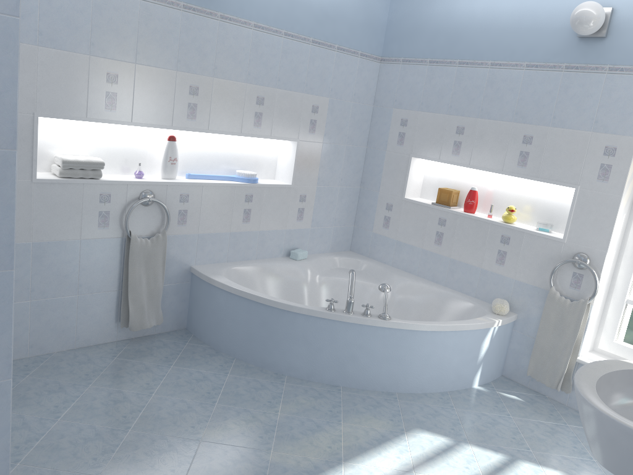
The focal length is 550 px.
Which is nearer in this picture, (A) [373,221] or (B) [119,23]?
(B) [119,23]

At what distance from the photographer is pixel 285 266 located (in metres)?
4.05

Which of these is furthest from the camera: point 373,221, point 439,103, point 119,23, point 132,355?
point 373,221

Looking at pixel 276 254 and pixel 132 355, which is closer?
pixel 132 355

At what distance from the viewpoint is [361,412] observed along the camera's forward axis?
9.82 ft

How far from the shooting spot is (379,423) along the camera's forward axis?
2.91 meters

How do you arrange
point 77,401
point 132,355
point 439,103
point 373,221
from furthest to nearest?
1. point 373,221
2. point 439,103
3. point 132,355
4. point 77,401

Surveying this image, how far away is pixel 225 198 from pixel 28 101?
4.35ft

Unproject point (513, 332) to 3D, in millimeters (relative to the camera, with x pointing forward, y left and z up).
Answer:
(3656, -1313, -633)

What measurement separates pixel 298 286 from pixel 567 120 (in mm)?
2095

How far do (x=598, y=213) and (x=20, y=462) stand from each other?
127 inches

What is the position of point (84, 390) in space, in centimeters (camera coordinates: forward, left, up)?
(281, 119, -78)

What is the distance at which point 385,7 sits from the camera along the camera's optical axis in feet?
13.9

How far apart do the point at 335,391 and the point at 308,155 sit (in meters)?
1.77

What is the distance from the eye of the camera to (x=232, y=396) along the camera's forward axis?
2.96 m

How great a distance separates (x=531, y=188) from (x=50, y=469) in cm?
320

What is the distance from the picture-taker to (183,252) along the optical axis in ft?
11.7

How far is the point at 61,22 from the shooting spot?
8.99 feet

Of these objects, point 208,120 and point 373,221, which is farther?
point 373,221

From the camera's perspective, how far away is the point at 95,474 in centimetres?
223

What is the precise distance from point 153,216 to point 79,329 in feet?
2.59

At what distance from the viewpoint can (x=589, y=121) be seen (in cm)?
324

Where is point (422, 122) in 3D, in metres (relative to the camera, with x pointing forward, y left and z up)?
(4.10, -0.79, 0.86)
